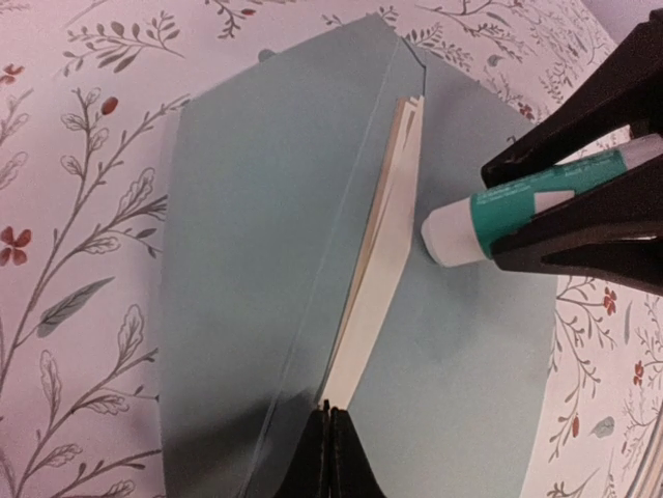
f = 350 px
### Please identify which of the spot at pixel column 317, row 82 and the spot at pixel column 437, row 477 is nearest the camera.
The spot at pixel column 437, row 477, it seems.

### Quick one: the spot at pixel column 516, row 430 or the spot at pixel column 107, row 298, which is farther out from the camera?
The spot at pixel column 516, row 430 sits farther back.

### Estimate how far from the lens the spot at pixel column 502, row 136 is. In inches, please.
6.2 inches or so.

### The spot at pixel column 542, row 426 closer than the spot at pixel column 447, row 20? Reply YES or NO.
YES.

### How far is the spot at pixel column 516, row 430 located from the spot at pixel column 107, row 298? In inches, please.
Straight line: 6.1 inches.

